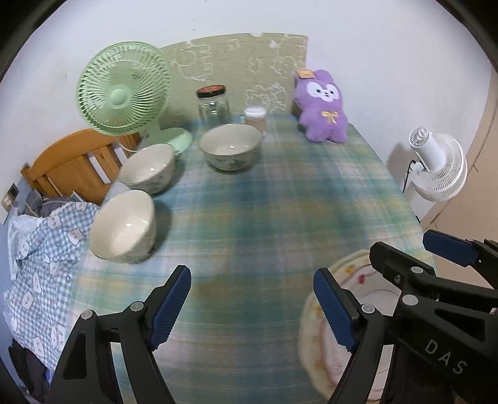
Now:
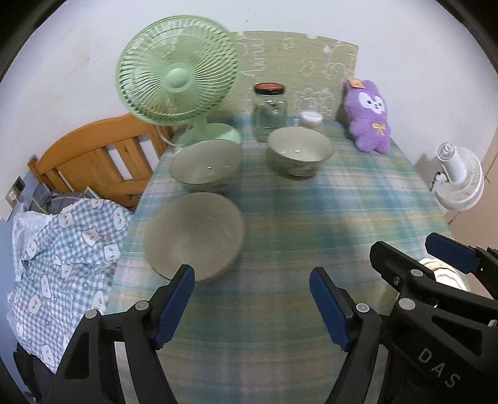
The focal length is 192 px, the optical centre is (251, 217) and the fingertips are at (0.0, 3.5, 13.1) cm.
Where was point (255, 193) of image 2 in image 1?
[189, 188]
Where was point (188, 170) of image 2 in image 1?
[135, 173]
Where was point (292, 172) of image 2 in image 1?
[220, 167]
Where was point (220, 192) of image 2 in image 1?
[154, 189]
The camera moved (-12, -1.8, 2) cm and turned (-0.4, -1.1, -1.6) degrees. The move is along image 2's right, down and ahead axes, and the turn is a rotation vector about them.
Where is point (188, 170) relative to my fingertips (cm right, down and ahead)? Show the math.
Match in image 1: (135, 173)
Lens distortion: too large to triangulate
Estimated depth ~ 32.6 cm
Right of the camera ~ -11.2 cm
Down from the camera ~ -8.5 cm
From the fingertips = (right, down, depth) - fingertips = (-11.2, -8.5, 32.6) - (0.0, 3.5, 13.1) = (-11.2, -12.0, 19.5) cm
If I closed now, would that point be between the fingertips? no
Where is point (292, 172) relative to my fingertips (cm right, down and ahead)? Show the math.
Match in image 1: (220, 167)
Lens distortion: small
Without the rotation = (220, 167) rotated by (0.4, 1.1, 1.6) degrees = (225, 165)
Shift in x = 225 - 292 = -67 px
Pixels from centre = 225 - 251 = -26 px
Depth = (focal length * move right - pixels from centre * move ahead) / shift = (192 * (-12) - (-26) * 2) / (-67) = (-2304 - (-52)) / (-67) = -2252 / (-67) = 33.6 cm
Right of the camera ~ 7.4 cm
Down from the camera ~ -8.1 cm
From the fingertips = (right, down, depth) - fingertips = (7.4, -8.1, 33.6) - (0.0, 3.5, 13.1) = (7.4, -11.6, 20.5) cm
If I closed now, would that point be between the fingertips? no
